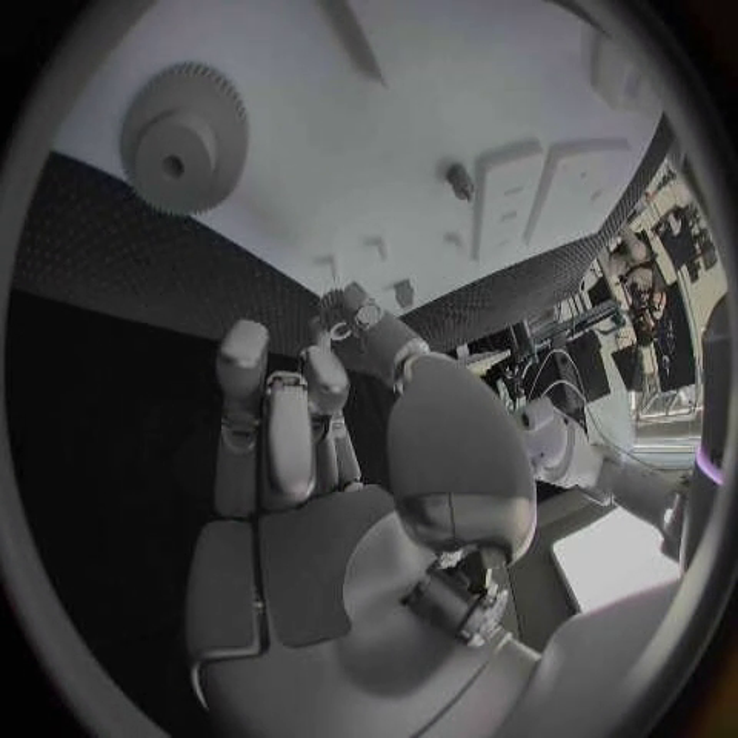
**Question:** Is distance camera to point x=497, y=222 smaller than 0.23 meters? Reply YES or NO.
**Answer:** YES

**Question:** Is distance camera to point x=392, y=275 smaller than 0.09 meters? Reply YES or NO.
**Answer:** NO

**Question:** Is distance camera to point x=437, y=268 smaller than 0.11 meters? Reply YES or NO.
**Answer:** NO

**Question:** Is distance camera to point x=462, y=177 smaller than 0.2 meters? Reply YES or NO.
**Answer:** YES

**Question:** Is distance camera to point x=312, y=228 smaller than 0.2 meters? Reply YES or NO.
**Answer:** YES

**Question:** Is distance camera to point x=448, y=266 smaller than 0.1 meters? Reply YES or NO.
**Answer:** NO

